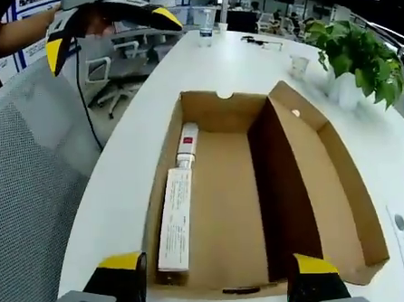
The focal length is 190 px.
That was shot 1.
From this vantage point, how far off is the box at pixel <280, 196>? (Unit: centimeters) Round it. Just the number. 22
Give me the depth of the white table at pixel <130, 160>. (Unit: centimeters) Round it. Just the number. 32
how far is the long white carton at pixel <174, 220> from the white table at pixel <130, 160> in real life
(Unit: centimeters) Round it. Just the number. 18
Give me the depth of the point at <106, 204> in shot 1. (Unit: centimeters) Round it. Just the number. 26
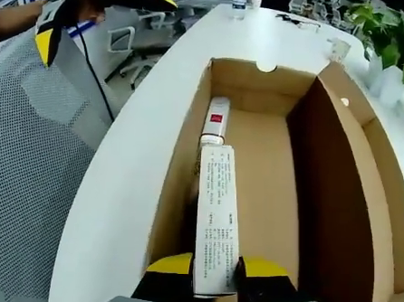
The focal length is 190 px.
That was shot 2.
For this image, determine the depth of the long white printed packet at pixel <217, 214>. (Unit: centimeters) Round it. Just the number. 12
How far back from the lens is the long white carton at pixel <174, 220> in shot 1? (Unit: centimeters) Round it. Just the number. 18
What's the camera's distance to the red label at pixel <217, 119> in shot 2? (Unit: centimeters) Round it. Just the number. 24
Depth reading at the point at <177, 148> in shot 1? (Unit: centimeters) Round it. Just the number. 30
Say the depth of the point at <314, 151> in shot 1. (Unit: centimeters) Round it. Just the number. 27
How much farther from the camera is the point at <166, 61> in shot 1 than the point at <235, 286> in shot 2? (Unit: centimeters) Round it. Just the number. 61
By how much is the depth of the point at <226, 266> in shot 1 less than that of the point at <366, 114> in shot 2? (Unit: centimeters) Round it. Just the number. 4
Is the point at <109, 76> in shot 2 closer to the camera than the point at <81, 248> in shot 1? No.
